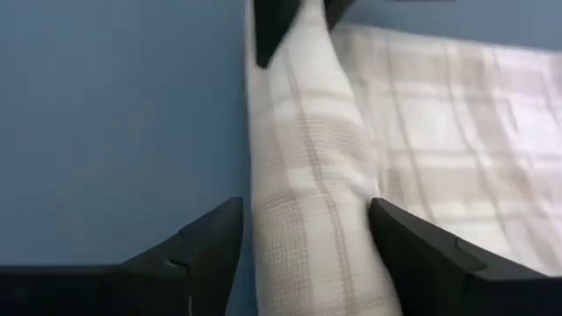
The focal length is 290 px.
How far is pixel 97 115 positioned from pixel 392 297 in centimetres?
14.4

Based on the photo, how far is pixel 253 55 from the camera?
0.425 feet

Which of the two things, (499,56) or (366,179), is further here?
(499,56)

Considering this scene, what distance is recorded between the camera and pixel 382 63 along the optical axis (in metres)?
0.181

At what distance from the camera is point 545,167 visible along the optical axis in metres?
0.175

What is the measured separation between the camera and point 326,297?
0.281 ft

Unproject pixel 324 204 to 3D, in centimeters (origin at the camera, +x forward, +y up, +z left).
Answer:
(9.8, -1.5, -1.5)

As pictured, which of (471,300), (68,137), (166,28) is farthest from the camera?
(166,28)

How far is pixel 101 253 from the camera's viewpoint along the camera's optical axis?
109mm

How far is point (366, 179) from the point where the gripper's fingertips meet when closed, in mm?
26

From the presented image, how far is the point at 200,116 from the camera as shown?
5.71 inches

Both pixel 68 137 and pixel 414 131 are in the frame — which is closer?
pixel 68 137

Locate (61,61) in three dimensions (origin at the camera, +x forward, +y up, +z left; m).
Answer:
(0.141, 0.049, 0.110)

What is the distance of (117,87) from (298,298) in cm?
13.0

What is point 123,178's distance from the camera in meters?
0.123

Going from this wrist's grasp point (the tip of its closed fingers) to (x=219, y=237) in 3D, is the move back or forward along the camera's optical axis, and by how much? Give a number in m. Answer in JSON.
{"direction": "back", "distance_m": 0.034}

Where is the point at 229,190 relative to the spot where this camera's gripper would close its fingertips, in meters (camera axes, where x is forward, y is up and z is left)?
(0.022, 0.005, 0.034)

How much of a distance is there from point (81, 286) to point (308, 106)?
9.3 cm

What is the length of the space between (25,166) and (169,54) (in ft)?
0.280

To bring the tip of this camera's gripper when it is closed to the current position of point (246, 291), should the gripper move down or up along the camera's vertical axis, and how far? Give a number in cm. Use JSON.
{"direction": "down", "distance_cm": 3.5}

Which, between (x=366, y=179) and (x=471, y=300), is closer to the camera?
(x=471, y=300)

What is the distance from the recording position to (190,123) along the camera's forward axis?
0.466 ft

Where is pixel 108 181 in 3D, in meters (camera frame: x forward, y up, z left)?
(0.121, -0.009, 0.074)

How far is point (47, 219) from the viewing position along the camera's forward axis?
0.110 metres

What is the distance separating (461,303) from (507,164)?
5.90 inches

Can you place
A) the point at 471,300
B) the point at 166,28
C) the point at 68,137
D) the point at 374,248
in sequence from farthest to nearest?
the point at 166,28 > the point at 68,137 > the point at 374,248 > the point at 471,300
